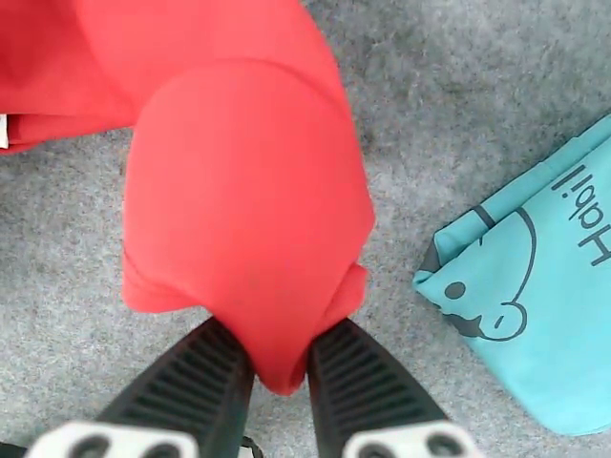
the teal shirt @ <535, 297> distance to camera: 9.2 in.
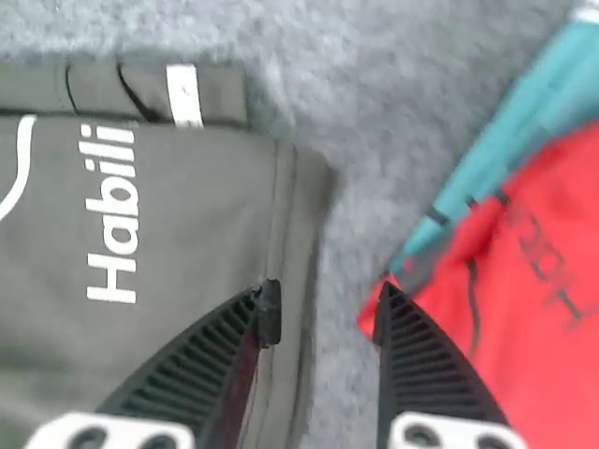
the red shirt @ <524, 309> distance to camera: 6.2 in.
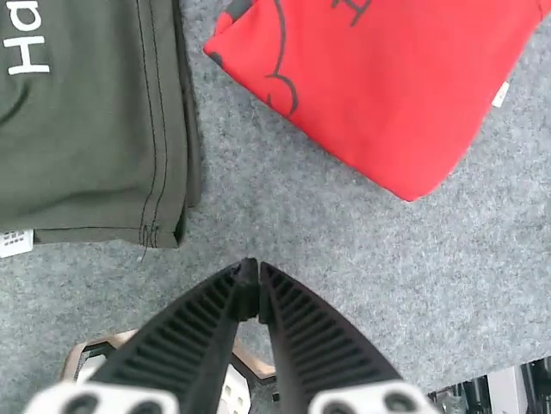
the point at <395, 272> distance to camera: 10.0 in.
